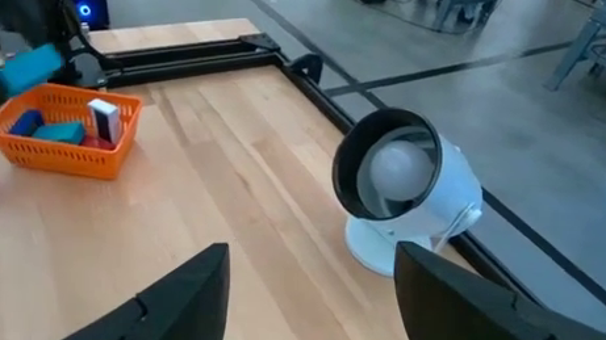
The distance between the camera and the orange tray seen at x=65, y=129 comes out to fifty centimetres.
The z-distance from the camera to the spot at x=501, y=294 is eight centimetres.
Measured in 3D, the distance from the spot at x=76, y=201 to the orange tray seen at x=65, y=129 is ten centimetres.
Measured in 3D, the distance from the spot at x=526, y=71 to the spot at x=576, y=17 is one hundred sixty-six centimetres.
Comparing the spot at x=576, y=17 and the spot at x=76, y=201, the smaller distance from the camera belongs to the spot at x=76, y=201.
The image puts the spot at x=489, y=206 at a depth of one hundred ninety-five centimetres.
